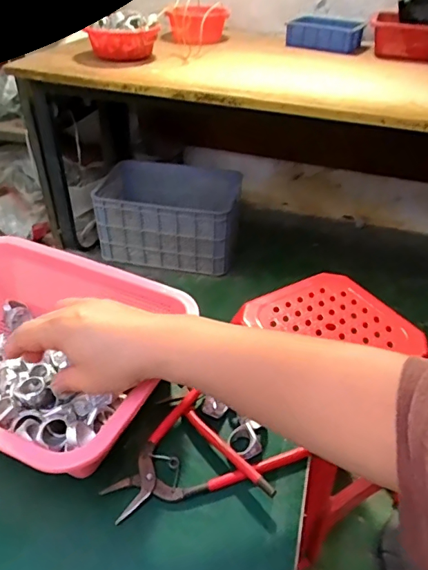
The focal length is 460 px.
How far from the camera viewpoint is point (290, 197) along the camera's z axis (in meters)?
1.996

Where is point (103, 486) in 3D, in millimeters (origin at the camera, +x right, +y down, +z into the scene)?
(-86, 157, 357)

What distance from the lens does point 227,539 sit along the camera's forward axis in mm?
329

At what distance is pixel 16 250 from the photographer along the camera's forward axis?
19.03 inches

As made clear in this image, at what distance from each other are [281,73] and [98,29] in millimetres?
639

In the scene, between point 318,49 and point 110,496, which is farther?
point 318,49

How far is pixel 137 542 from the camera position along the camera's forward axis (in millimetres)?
326

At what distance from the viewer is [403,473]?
26.3 cm

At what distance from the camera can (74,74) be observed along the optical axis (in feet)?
3.849

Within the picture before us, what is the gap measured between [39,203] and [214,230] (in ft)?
2.318

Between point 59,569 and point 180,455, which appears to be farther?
point 180,455

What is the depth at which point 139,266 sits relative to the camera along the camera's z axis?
1688mm

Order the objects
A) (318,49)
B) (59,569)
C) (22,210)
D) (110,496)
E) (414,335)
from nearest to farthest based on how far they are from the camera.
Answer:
(59,569)
(110,496)
(414,335)
(318,49)
(22,210)

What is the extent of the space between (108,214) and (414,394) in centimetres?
149.7

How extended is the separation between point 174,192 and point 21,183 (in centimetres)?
60.5

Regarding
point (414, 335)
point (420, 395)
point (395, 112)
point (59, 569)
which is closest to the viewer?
point (420, 395)

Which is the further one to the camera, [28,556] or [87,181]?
[87,181]

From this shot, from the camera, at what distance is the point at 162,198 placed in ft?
5.895

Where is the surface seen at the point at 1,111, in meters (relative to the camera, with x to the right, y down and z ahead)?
(-0.723, -0.589, 1.553)

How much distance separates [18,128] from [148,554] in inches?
60.28

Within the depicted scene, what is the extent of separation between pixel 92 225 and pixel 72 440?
156.4cm

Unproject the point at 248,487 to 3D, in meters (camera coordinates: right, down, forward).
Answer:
(0.027, 0.159, 0.358)

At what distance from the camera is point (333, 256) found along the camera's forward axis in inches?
74.45
